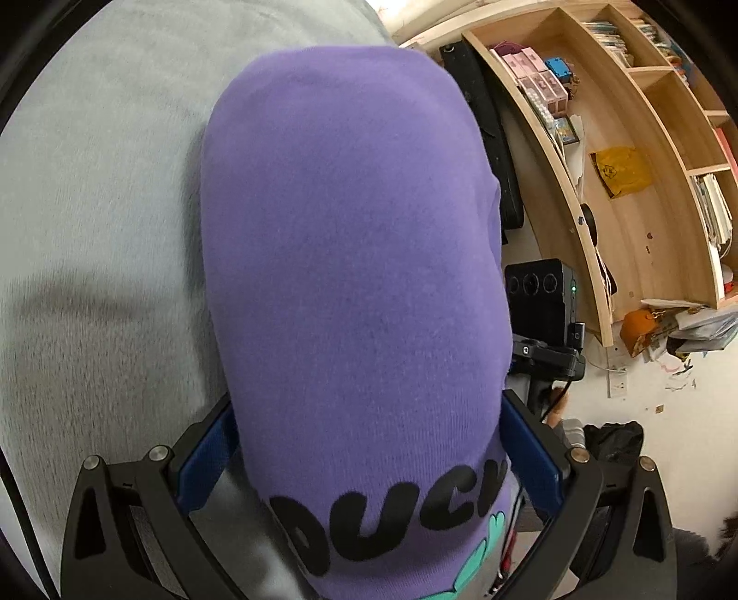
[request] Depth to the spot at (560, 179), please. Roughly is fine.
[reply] 0.60 m
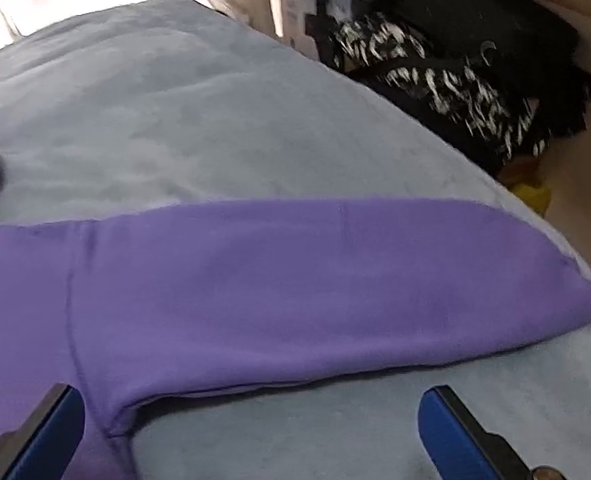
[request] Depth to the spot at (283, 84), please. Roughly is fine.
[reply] 0.52 m
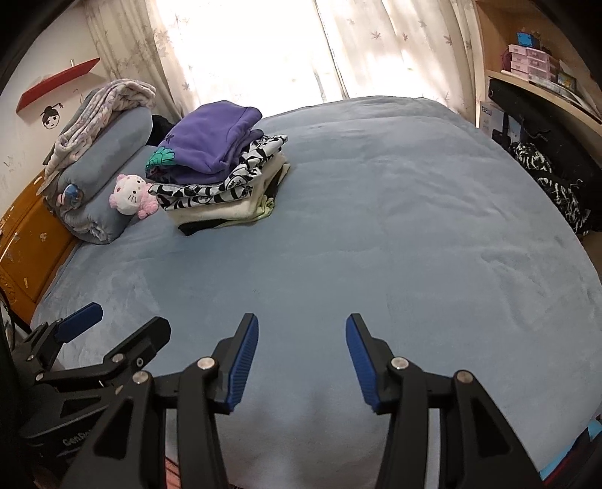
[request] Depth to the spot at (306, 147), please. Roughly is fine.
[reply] 0.70 m
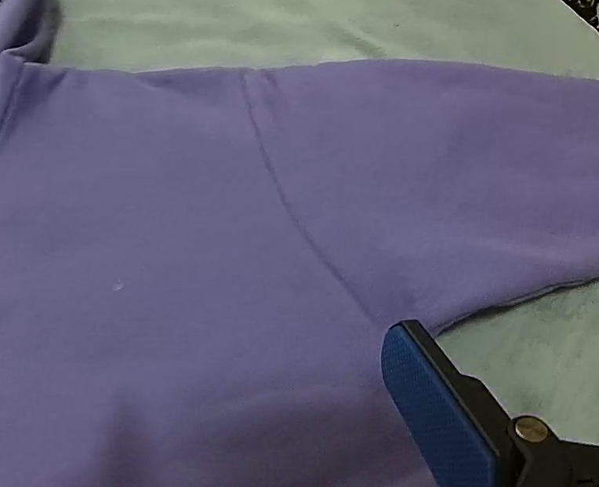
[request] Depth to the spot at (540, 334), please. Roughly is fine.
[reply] 0.22 m
